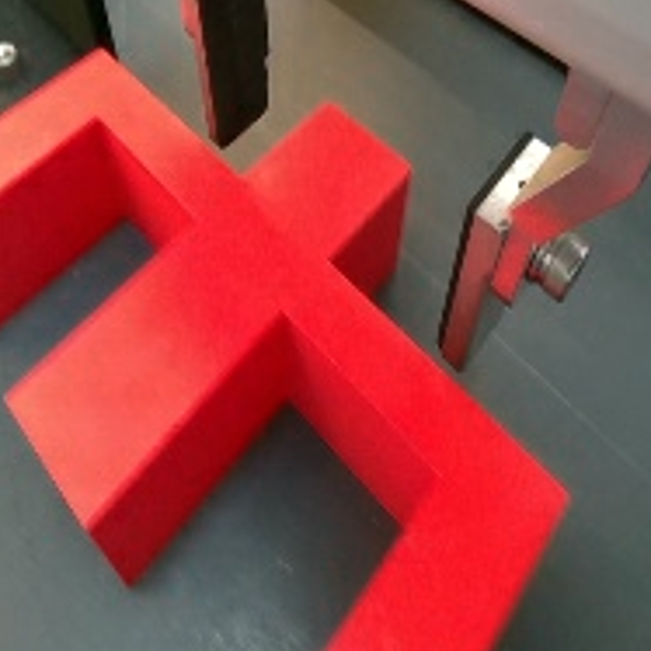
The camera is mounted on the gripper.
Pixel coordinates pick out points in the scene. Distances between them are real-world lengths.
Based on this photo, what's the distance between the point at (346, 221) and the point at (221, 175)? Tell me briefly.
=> Somewhere around 0.034 meters.
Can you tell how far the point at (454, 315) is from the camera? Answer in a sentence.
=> Its depth is about 0.136 meters.
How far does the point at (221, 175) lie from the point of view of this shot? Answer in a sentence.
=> The camera is 0.139 meters from the point at (221, 175).
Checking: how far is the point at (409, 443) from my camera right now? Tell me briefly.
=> Around 0.108 meters.
